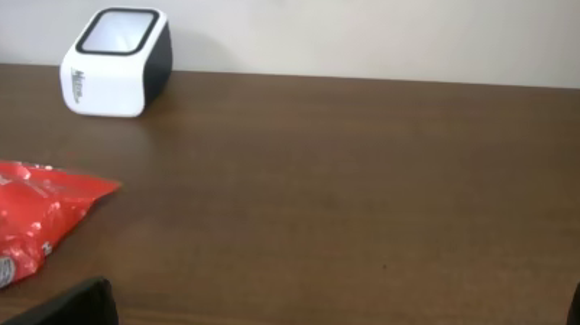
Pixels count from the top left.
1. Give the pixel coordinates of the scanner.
(116, 62)
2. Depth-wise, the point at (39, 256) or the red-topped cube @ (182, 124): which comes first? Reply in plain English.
There isn't a red-topped cube in this view.
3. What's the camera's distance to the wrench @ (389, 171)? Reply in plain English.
The camera can't see the wrench from here.
